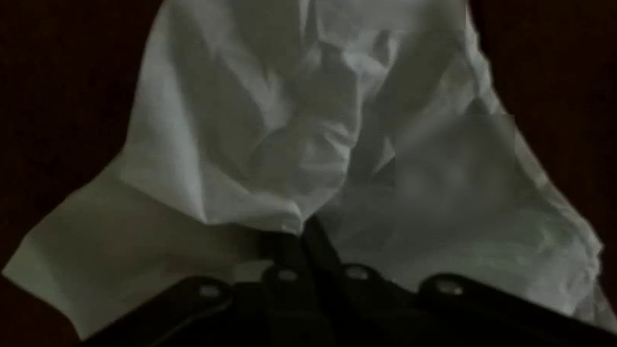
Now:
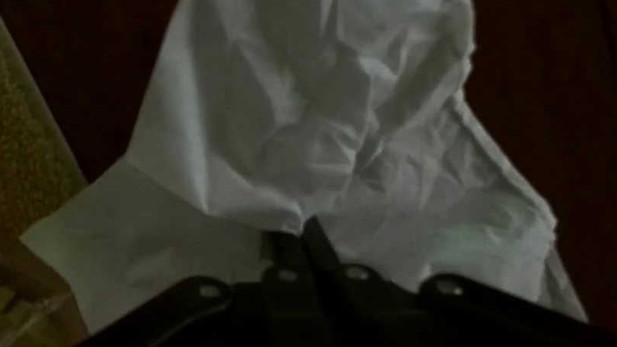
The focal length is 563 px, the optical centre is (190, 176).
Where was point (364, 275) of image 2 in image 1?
on the gripper
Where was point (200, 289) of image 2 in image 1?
on the gripper
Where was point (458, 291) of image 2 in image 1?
on the gripper
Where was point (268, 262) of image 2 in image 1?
on the gripper
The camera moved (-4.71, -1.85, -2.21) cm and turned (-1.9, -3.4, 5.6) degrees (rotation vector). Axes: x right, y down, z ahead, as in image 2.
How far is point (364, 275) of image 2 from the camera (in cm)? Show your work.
In image 1: it moves with the camera, so can't triangulate
Depth ≈ 12.7 cm
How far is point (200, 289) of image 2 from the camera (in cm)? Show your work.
In image 1: it moves with the camera, so can't triangulate
Depth ≈ 11.9 cm
